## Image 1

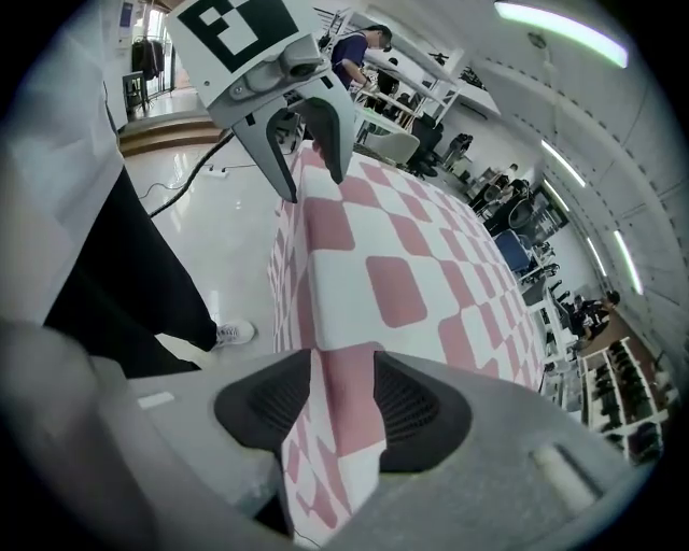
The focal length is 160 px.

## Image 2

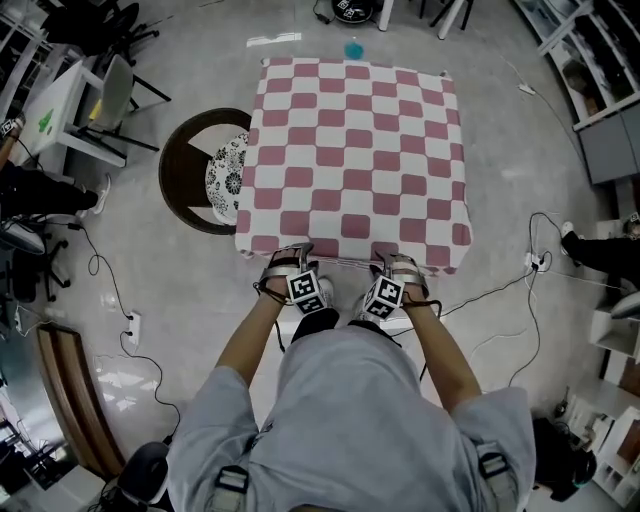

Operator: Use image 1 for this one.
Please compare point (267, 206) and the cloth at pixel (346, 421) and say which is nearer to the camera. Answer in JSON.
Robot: {"estimate": "cloth at pixel (346, 421)"}
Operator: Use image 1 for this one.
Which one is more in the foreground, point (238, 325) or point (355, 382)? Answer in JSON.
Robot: {"estimate": "point (355, 382)"}
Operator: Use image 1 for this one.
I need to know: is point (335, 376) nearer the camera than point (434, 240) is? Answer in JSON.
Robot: {"estimate": true}
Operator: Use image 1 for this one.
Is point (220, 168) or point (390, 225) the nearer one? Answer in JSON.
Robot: {"estimate": "point (390, 225)"}
